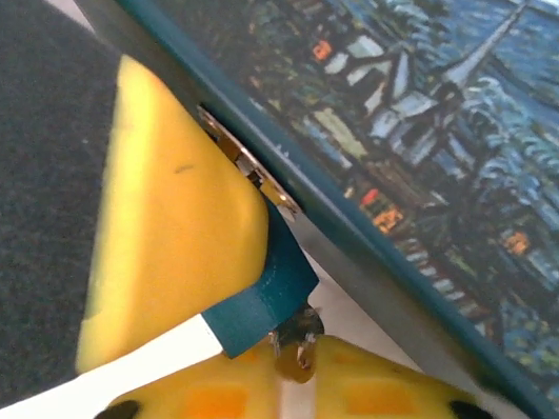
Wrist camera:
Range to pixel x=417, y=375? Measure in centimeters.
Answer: About 7.1 centimeters.
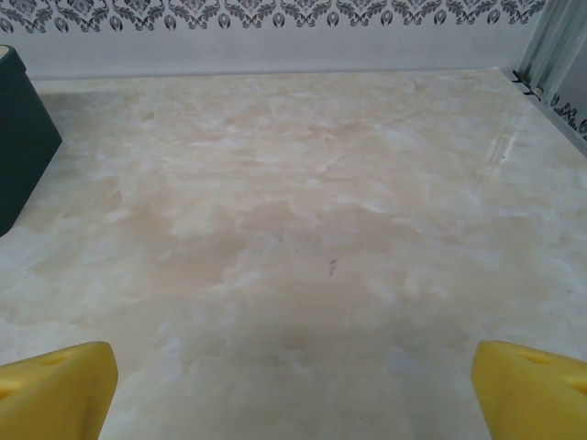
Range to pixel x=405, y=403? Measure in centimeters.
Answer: About 16.2 centimeters.
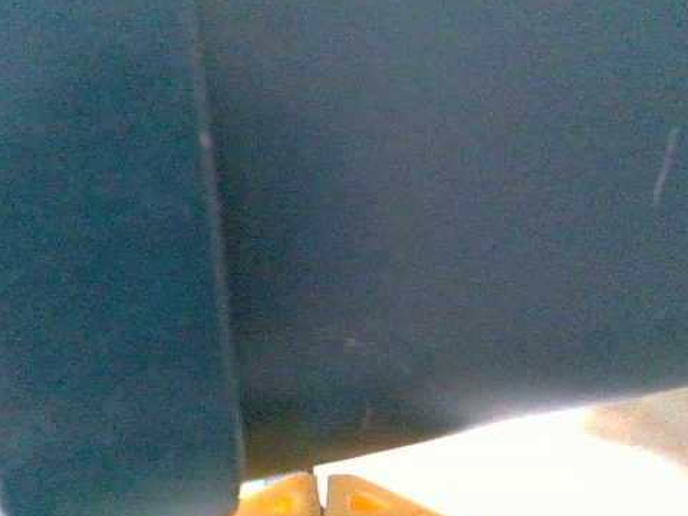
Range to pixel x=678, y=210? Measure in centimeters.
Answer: About 6.1 centimeters.
